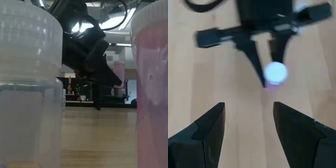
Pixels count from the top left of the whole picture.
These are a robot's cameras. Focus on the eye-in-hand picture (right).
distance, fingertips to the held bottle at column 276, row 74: 8cm
